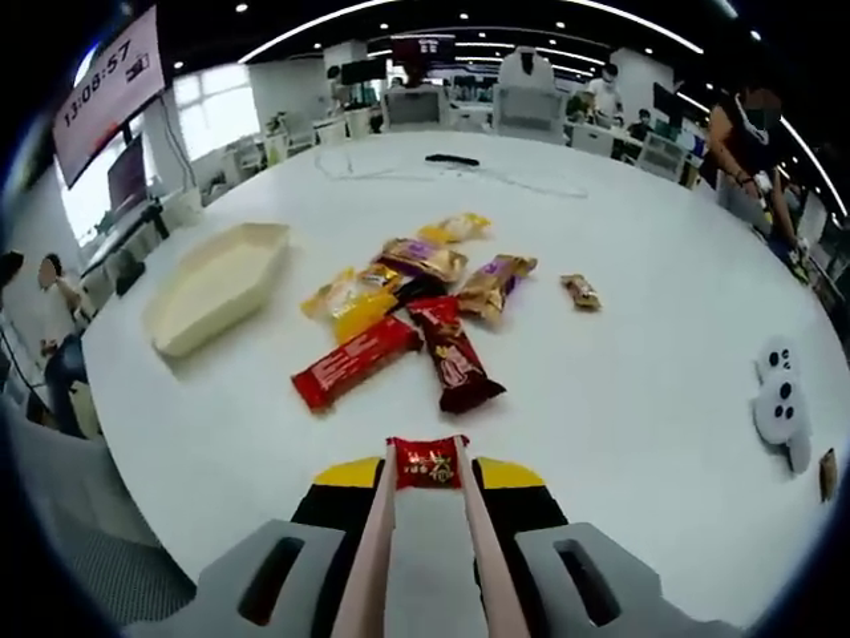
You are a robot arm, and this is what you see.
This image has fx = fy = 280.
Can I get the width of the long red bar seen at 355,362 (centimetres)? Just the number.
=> 2.6
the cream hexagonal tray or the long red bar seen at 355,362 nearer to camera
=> long red bar
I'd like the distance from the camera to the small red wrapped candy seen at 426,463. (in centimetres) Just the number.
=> 13.1
